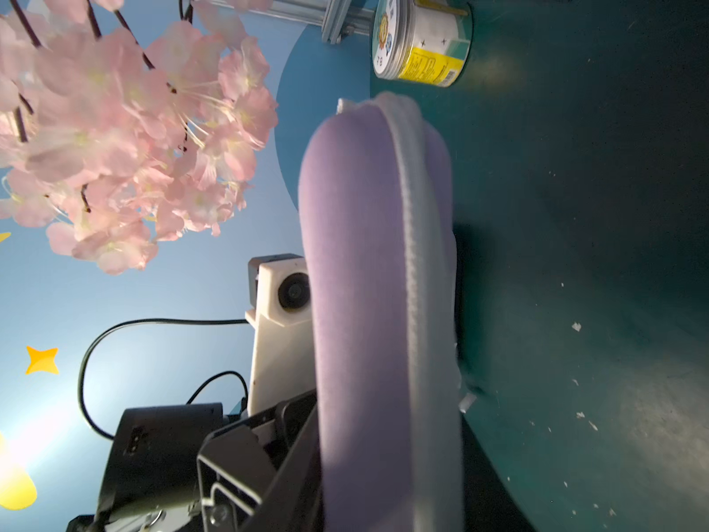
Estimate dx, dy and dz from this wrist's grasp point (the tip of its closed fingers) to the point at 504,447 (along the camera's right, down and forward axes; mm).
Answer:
(136, 116, 187)

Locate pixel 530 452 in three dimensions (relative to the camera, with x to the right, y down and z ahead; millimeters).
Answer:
(152, 149, 252)

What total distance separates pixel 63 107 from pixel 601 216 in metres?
0.290

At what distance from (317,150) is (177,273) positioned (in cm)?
68.0

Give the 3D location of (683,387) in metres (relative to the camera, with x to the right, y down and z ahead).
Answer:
(0.175, 0.060, 0.147)

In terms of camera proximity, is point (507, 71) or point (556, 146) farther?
point (507, 71)

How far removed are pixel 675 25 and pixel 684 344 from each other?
6.18 inches

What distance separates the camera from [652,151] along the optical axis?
0.151 meters

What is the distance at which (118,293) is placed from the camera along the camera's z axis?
62.9 cm

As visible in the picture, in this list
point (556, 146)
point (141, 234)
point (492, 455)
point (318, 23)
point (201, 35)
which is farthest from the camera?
point (318, 23)

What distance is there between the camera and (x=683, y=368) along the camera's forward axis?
146mm

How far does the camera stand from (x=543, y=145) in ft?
0.714

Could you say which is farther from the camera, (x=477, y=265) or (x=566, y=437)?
(x=477, y=265)

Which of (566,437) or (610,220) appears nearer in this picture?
(610,220)

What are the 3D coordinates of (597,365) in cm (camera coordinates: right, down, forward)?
(16.4, 6.2, 19.0)

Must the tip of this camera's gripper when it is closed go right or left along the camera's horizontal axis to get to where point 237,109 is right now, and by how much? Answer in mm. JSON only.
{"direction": "left", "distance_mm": 76}

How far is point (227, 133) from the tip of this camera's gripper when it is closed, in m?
0.166

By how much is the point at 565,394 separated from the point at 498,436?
0.101 m

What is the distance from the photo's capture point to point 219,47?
0.570 ft

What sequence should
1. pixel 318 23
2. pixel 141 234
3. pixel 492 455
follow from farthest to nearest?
pixel 318 23
pixel 492 455
pixel 141 234

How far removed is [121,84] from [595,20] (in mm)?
273

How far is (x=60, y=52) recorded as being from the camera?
12.6cm

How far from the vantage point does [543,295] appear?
227 mm

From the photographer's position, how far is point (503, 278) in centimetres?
26.9

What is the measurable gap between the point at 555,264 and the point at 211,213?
0.284m

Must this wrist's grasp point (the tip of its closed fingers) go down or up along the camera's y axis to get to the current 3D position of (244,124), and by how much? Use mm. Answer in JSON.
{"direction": "up", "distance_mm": 124}

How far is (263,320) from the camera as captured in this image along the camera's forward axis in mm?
148
